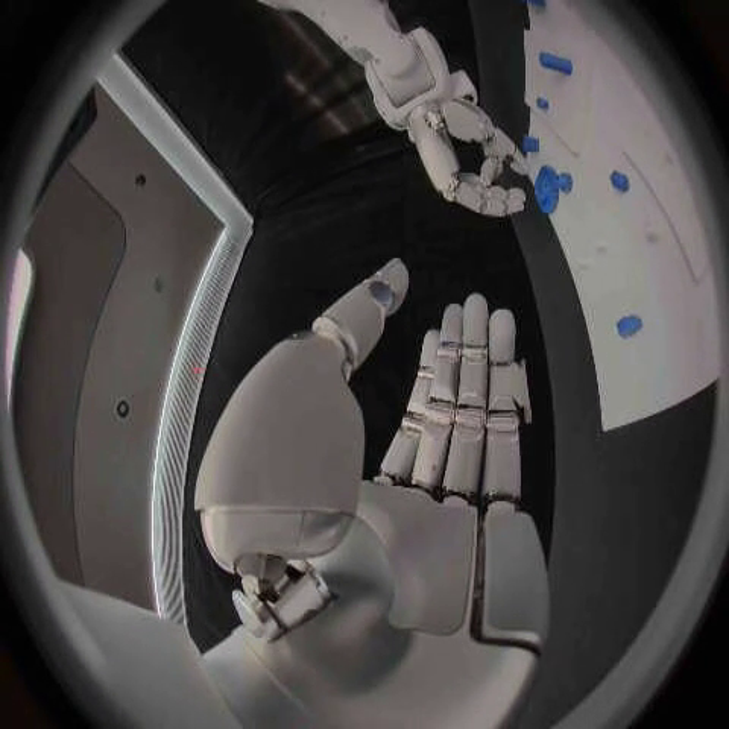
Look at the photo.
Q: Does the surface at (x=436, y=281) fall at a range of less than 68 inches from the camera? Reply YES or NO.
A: YES.
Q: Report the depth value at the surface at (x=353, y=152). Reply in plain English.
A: Close to 48.1 inches.
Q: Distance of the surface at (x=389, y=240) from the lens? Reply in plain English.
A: 38.6 inches or so.
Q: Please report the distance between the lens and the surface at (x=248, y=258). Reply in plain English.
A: Looks like 62.1 inches.
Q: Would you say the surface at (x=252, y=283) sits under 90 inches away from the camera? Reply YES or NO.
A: YES.
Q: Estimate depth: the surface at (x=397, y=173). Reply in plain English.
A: The camera is 44.5 inches from the surface at (x=397, y=173).
